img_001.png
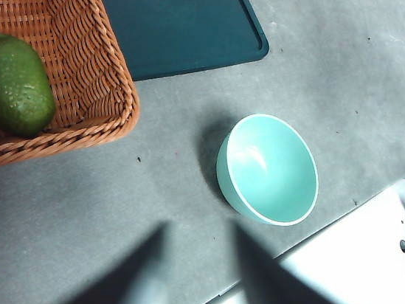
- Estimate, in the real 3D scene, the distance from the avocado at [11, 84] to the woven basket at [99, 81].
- 7.3 centimeters
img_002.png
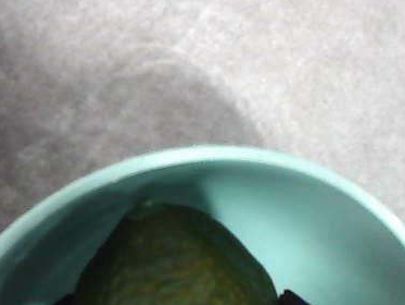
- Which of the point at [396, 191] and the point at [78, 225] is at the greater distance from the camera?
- the point at [396, 191]
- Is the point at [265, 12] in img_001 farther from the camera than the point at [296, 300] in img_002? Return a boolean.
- true
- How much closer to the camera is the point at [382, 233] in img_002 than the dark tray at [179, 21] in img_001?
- 30.5 centimeters
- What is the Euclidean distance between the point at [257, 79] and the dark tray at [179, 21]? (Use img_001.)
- 12.8 centimeters
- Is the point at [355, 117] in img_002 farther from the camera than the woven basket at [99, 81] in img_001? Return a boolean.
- false
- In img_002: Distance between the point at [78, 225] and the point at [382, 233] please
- 7.0 centimeters
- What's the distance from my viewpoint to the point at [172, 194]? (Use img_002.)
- 12.7 centimeters
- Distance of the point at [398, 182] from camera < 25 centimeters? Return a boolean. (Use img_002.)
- true
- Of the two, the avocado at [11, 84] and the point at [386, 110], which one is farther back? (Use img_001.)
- the point at [386, 110]
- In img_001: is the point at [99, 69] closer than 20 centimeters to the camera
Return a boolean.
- false
